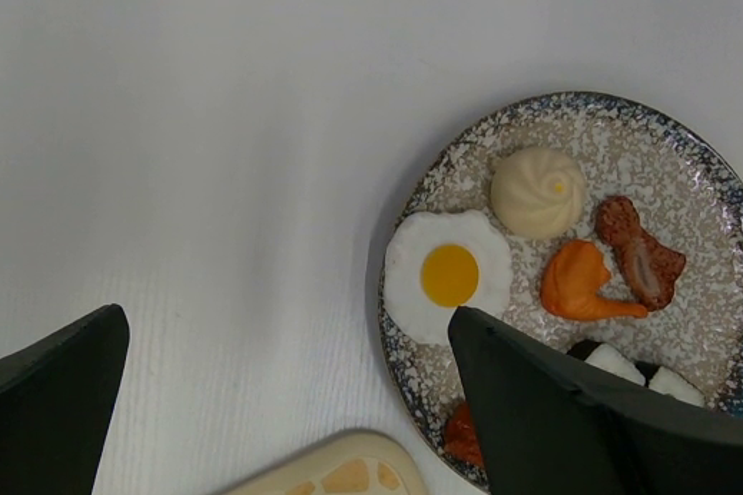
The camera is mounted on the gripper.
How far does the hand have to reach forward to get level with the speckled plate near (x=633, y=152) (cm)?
roughly 21.7 centimetres
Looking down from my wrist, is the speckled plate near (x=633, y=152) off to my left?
no
